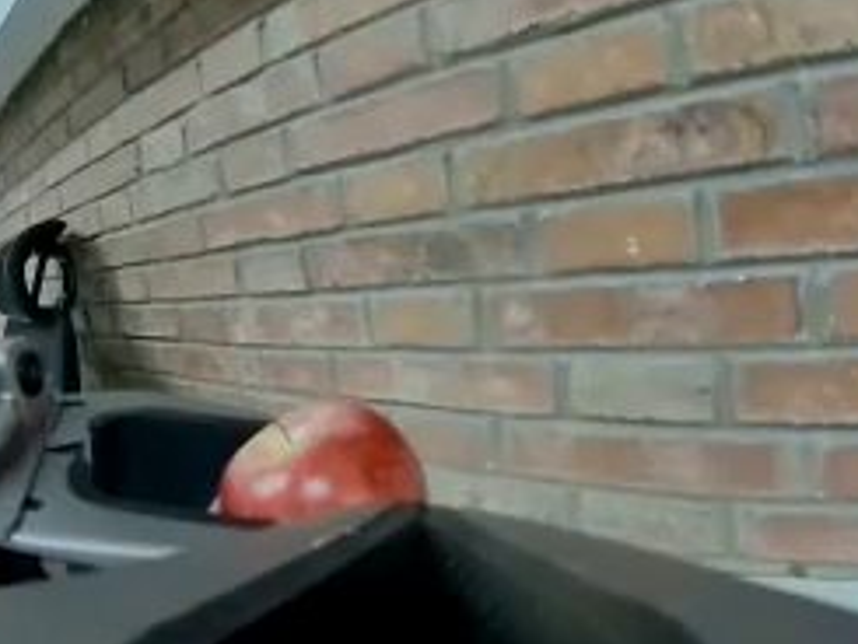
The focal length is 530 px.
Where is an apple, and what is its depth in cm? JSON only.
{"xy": [330, 456], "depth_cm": 18.0}
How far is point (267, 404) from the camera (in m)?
0.60
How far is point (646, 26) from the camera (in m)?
0.31
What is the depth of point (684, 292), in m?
0.33
